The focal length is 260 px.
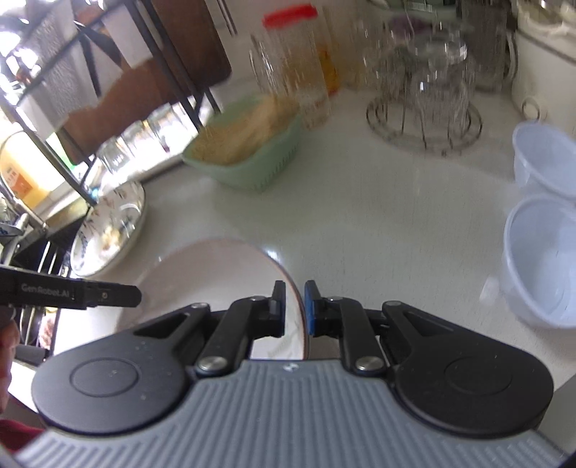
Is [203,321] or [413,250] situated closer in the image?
[203,321]

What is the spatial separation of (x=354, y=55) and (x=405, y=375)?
16.93 inches

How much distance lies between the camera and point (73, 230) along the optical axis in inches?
19.41

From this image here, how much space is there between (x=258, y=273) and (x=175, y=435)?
0.517ft

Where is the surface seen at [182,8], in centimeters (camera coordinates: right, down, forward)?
(-17.6, -34.3, 30.0)

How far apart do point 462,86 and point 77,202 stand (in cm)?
80.4

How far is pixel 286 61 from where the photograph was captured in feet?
1.064

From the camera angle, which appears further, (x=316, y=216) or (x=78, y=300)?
(x=316, y=216)

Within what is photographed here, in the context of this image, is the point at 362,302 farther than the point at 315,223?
No

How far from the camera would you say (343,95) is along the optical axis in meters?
0.408

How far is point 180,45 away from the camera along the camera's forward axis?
0.336 metres

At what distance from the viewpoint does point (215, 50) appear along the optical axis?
35.9 centimetres

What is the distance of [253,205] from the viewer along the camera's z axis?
31.1 cm

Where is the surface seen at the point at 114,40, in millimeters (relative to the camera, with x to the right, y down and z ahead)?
(-241, -247, 239)

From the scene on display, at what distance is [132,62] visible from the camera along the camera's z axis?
0.901 ft

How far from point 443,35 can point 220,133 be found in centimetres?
28.7

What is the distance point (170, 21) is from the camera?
0.306m

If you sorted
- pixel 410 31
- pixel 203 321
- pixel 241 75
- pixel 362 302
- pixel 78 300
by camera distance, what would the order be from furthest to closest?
pixel 241 75, pixel 410 31, pixel 362 302, pixel 78 300, pixel 203 321

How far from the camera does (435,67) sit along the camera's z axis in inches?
7.81

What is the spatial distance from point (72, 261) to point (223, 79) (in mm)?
397

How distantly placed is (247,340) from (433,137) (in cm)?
31.9

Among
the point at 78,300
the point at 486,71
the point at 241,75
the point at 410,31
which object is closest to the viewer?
the point at 78,300

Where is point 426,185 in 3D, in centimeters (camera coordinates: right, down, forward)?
(14.4, -3.7, 25.6)
